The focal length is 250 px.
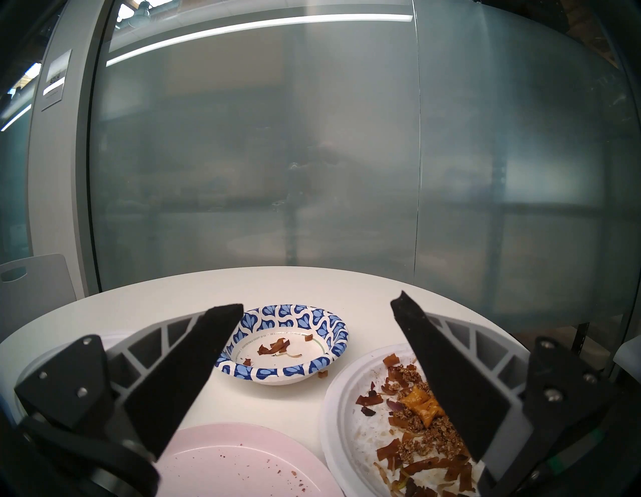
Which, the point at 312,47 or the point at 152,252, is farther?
the point at 152,252

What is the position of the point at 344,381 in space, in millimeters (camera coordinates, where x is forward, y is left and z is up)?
(254, -29, -151)

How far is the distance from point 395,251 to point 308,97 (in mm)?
602

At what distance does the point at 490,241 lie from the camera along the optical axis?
2.629ft

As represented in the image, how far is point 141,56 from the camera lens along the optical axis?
806 millimetres

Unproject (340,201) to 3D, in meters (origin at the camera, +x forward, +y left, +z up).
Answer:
(0.830, -0.078, 0.142)

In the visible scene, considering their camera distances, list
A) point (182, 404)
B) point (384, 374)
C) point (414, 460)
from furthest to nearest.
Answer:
point (384, 374) > point (414, 460) > point (182, 404)

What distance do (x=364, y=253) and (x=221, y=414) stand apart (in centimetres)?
69.4

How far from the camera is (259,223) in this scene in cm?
87.3

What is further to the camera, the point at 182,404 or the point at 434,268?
the point at 434,268

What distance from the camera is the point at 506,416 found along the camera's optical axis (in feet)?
0.158

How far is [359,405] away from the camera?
23.7 cm

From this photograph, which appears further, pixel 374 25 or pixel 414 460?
pixel 374 25

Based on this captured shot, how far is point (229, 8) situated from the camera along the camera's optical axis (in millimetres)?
748

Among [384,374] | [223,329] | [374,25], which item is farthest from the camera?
[374,25]

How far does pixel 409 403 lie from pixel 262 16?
1.137 metres

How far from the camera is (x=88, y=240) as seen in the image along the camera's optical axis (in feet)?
3.026

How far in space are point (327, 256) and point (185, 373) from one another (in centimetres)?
80.3

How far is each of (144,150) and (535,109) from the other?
1.469 m

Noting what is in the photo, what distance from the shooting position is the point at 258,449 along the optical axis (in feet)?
0.609

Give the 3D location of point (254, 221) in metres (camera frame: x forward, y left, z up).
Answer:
(0.873, 0.226, 0.079)

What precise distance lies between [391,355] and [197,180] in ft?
2.842

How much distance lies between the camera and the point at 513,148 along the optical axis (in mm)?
735
